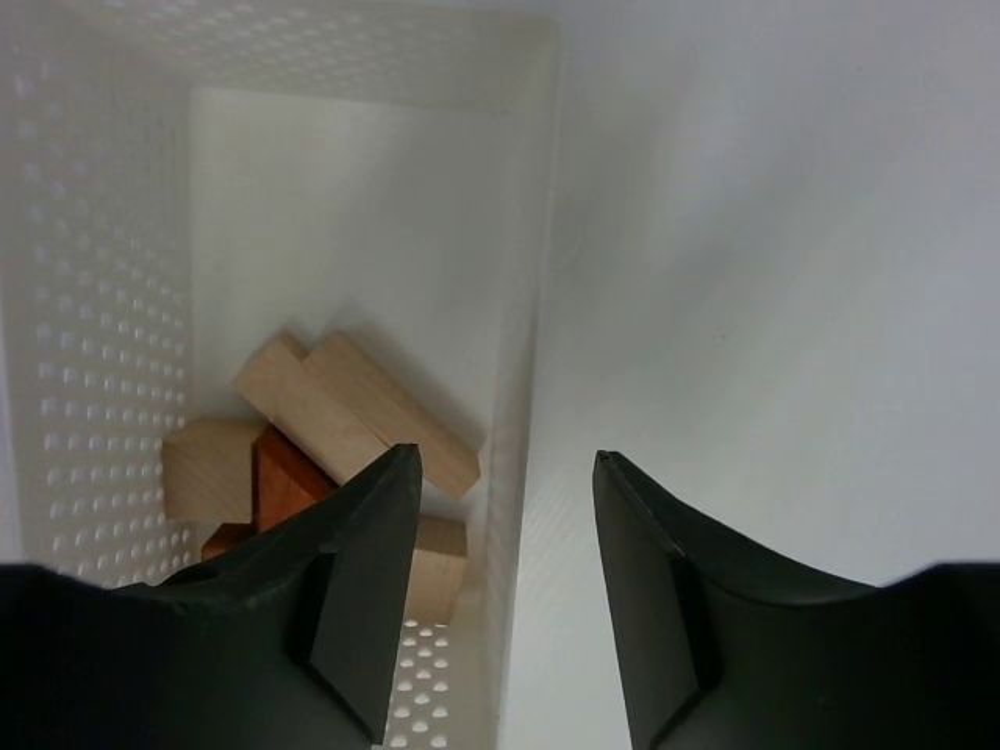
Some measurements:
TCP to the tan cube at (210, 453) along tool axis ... 2 inches
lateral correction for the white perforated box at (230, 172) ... left
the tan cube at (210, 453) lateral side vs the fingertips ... left
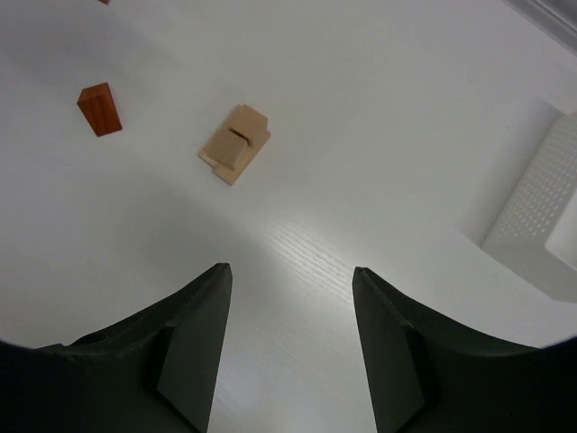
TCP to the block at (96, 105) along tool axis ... 10 inches
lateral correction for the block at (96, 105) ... left
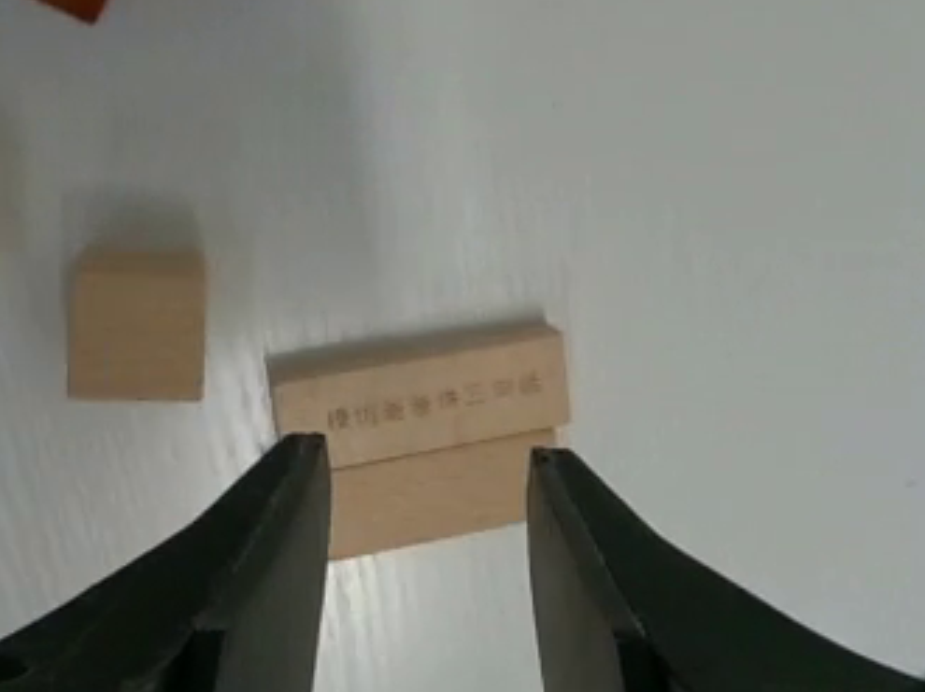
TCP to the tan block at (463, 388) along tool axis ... 3 inches
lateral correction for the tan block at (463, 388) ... right
